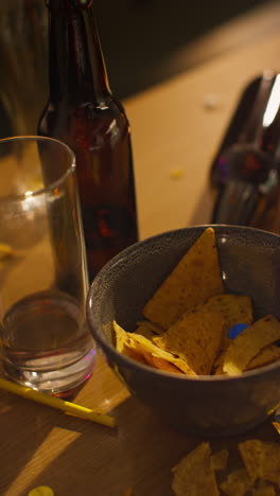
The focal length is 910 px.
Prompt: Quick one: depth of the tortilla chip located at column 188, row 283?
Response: Relative to the camera, the tortilla chip located at column 188, row 283 sits at a depth of 18.7 inches.

